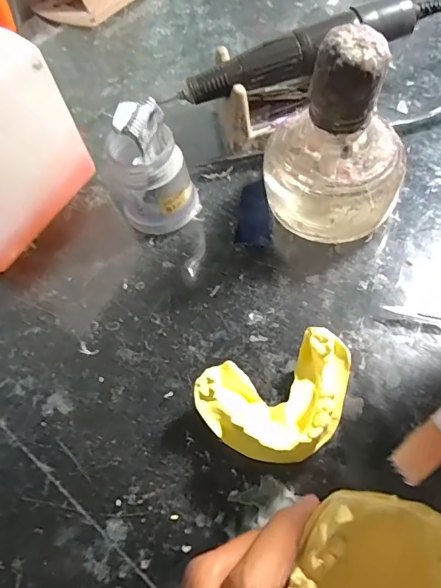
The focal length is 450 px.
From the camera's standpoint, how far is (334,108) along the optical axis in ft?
0.646

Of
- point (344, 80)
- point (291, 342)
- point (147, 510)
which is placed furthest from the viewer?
point (291, 342)

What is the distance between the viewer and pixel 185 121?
1.041ft

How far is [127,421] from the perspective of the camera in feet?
0.733

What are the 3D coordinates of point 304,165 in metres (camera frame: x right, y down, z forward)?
(0.043, -0.065, 0.223)

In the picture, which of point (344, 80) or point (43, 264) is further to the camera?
point (43, 264)

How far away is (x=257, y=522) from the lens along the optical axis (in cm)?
19.2

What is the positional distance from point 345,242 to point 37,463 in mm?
190

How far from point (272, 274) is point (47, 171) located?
0.136m

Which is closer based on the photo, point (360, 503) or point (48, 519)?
point (360, 503)

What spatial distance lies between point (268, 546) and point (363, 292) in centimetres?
13.8

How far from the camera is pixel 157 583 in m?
0.191

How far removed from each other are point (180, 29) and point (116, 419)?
1.051 feet

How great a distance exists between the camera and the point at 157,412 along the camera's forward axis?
0.223m

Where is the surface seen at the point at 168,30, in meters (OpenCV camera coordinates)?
(-0.042, -0.219, 0.377)

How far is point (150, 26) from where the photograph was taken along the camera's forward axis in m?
0.380

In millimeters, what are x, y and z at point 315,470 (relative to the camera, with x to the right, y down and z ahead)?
(43, 79, 200)

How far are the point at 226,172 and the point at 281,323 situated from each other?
0.111 meters

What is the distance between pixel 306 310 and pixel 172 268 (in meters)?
0.080

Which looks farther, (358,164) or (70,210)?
(70,210)

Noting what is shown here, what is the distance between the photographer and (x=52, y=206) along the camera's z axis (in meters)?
0.271

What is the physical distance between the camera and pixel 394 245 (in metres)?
0.247

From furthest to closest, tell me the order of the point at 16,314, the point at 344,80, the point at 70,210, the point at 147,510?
the point at 70,210 > the point at 16,314 > the point at 147,510 > the point at 344,80
